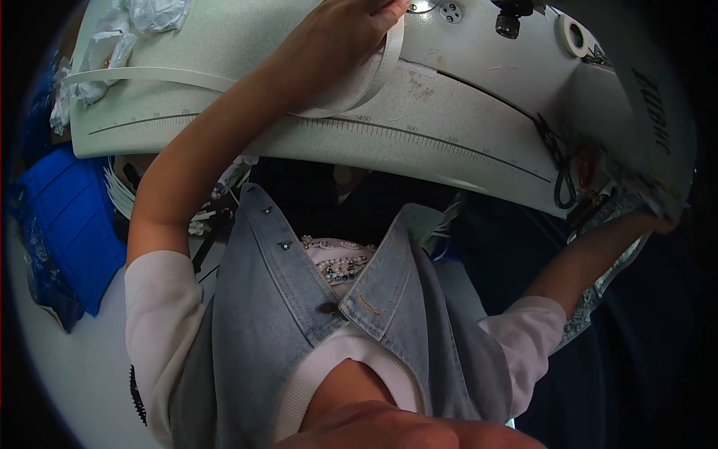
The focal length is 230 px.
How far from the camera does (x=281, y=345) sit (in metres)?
0.166

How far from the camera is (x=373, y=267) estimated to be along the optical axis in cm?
21.5

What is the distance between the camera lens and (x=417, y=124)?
0.214 m

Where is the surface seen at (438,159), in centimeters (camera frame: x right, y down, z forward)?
(8.9, -7.3, 23.8)

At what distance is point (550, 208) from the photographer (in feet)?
0.936

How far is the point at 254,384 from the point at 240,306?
0.241 ft

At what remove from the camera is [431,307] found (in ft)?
0.757

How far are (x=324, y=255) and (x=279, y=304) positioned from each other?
9.3 cm

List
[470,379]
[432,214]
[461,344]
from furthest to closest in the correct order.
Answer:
[432,214], [461,344], [470,379]

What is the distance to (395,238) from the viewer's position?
0.267 meters

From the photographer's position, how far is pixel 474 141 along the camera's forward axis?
22.4 centimetres

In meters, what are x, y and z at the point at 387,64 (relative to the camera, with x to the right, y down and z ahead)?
(0.023, -0.125, 0.146)

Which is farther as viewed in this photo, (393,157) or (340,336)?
(393,157)

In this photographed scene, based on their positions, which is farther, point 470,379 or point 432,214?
point 432,214

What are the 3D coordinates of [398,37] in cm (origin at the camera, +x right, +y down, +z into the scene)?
(3.4, -15.5, 14.0)

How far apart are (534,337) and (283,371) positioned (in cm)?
25.7

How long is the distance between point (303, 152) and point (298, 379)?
21.8 cm

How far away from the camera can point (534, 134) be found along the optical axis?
21.3 cm

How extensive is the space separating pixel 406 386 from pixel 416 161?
0.739 ft

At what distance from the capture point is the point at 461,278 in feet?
3.293

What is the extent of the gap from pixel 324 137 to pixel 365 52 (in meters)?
0.101

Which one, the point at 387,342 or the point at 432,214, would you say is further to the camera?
the point at 432,214

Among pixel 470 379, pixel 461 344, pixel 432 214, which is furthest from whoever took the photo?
pixel 432 214
